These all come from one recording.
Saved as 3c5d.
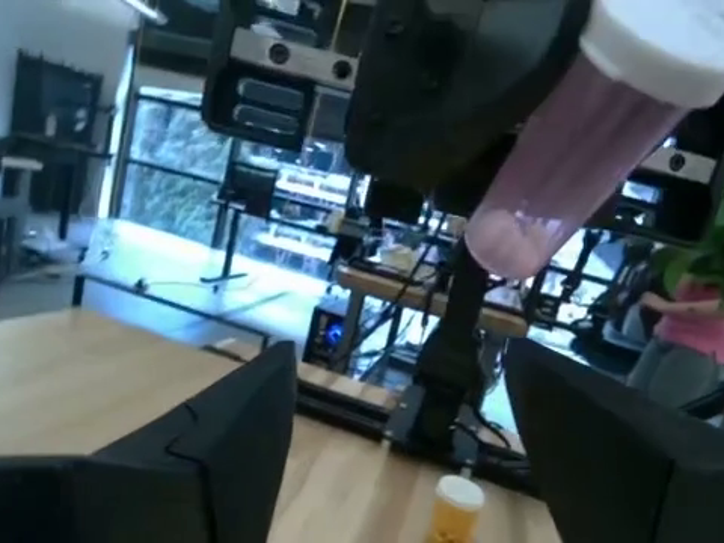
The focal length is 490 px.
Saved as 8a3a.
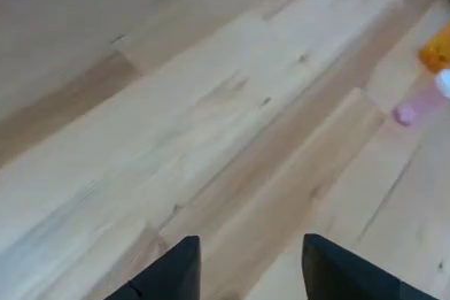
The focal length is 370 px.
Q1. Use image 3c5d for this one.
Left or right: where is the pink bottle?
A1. right

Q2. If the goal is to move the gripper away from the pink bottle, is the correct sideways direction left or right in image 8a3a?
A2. left

